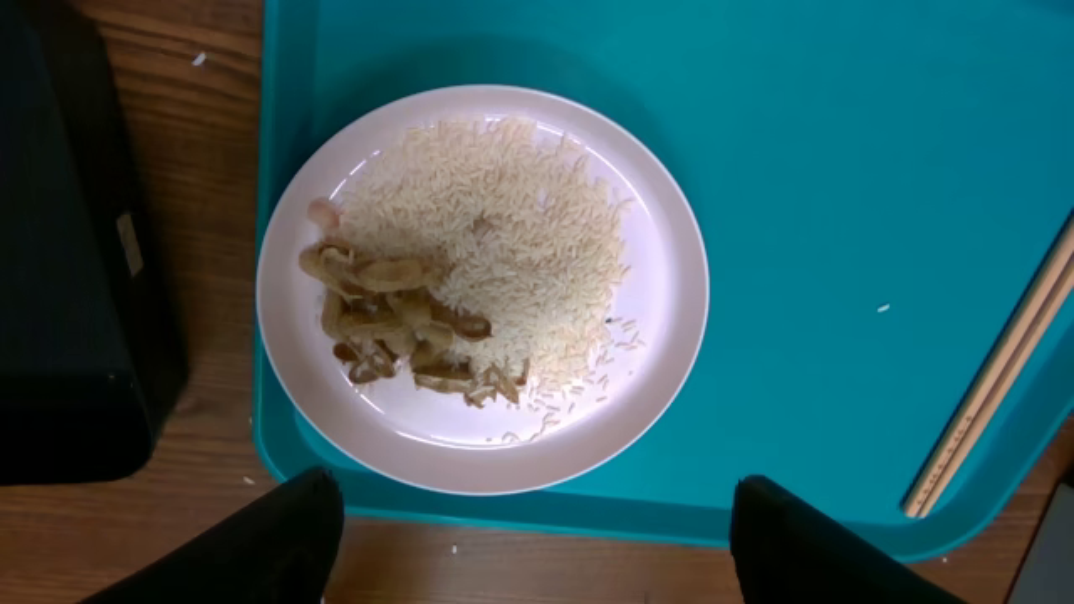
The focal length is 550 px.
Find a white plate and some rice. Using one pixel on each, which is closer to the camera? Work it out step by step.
White plate: pixel (438, 443), depth ≈ 26.5 cm
Rice: pixel (475, 195), depth ≈ 21.5 cm
Depths: 21.5 < 26.5
Closer to the camera: rice
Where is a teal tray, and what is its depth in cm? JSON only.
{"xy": [856, 124], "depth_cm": 22.9}
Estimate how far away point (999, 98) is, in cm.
23.1
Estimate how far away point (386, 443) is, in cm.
25.5
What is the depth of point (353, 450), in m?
0.246
